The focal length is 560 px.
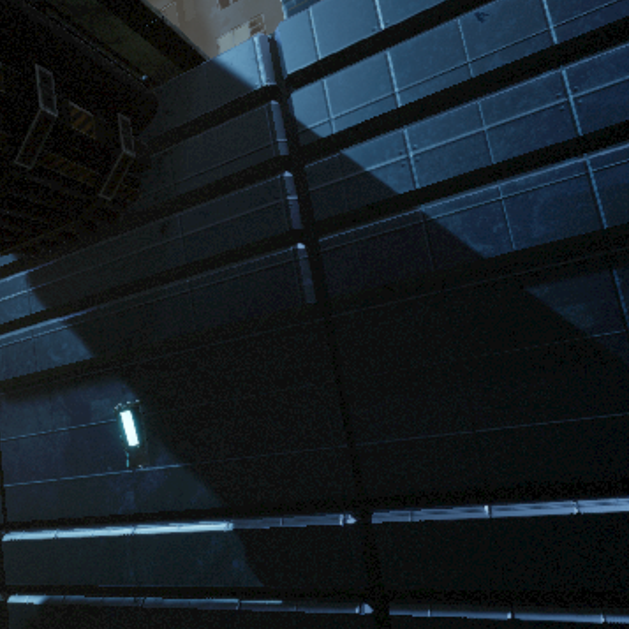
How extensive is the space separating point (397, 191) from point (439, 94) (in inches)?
42.6

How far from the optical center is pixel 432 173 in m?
6.33

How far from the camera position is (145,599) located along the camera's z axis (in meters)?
7.18

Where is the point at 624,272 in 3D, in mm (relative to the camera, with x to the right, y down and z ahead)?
(2811, -378, 5854)

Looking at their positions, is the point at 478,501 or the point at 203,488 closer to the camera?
the point at 478,501

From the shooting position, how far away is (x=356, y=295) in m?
6.53

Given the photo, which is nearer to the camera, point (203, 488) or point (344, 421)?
point (344, 421)

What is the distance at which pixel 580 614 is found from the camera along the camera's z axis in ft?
18.2

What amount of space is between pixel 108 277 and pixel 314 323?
315 cm

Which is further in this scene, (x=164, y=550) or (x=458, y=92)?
(x=164, y=550)

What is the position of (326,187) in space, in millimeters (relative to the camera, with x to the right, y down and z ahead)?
(93, -1464, 6727)

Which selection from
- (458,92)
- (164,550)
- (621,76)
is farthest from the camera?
(164,550)

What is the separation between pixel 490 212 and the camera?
20.0 feet

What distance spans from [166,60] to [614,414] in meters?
6.73

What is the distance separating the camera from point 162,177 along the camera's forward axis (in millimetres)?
7578

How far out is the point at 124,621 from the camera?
7.19 metres

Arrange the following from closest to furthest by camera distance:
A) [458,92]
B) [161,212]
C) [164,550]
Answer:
[458,92]
[164,550]
[161,212]

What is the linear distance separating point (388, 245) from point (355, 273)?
1.53 ft

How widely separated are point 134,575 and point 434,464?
4237 mm

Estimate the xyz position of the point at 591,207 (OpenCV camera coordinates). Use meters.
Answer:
(2.49, -0.98, 5.80)

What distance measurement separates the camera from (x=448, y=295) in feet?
20.9

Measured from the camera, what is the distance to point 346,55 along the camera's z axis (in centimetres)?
685

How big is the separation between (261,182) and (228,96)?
1288mm
